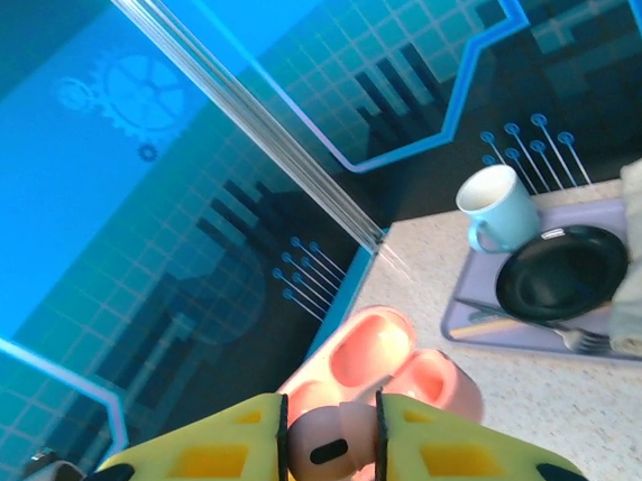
Of the held pink earbud @ (328, 447) and the case @ (382, 370), the one farther from the camera is the case.
The vector from the case @ (382, 370) to the held pink earbud @ (328, 447) has a length of 6.3 centimetres.
The point at (618, 125) appears at a camera distance of 52.5 centimetres.
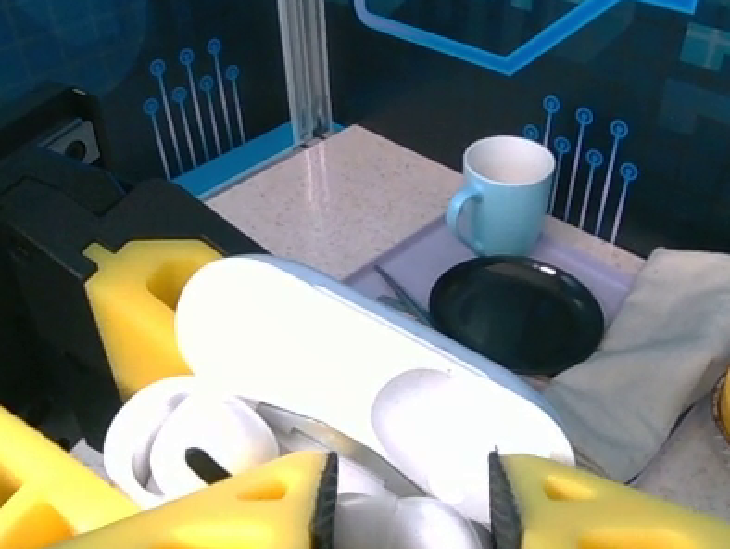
Of the point at (238, 119) and the open white charging case @ (336, 345), the one farther from the camera is the point at (238, 119).
The vector from the point at (569, 286) to the open white charging case @ (336, 345) has a length of 56.9 centimetres.
The point at (397, 58) appears at a camera distance of 81.8 centimetres.
